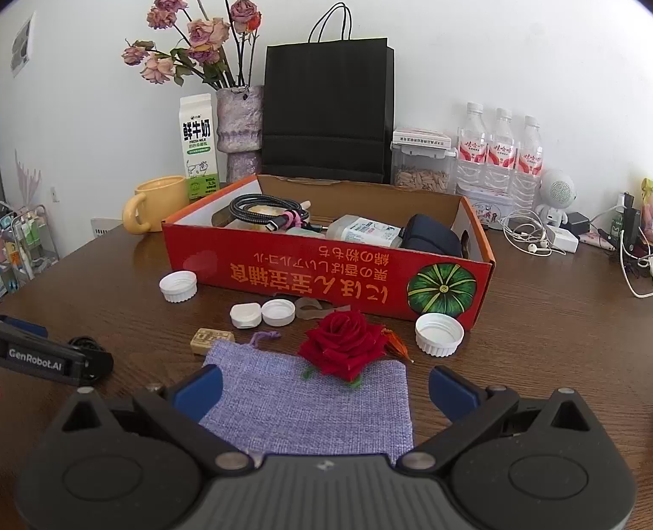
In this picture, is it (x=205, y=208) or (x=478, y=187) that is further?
(x=478, y=187)

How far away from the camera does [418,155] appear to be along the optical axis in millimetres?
507

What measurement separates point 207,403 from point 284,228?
23.6cm

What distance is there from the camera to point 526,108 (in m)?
0.501

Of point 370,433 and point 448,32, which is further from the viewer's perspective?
point 448,32

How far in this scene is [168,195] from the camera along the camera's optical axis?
1.526ft

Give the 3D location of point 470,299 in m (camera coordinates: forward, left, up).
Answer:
(0.249, -0.122, -0.028)

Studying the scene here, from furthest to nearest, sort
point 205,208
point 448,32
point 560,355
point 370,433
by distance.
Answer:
point 448,32
point 205,208
point 560,355
point 370,433

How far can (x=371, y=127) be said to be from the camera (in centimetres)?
53.3

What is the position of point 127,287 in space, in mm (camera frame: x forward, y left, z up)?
(326, 237, -22)

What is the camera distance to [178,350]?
238 millimetres

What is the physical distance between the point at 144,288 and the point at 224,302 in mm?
111

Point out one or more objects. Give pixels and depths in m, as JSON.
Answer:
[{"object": "red cardboard box", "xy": [326, 280], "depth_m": 0.281}, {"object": "lilac woven drawstring pouch", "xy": [308, 406], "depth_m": 0.186}, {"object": "red fabric rose", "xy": [345, 340], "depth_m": 0.206}]

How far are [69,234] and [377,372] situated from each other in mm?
1703

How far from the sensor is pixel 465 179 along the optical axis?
0.571 meters

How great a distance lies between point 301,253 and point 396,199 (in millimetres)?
234

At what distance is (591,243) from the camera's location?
0.498m

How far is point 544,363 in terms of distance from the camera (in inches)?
8.79
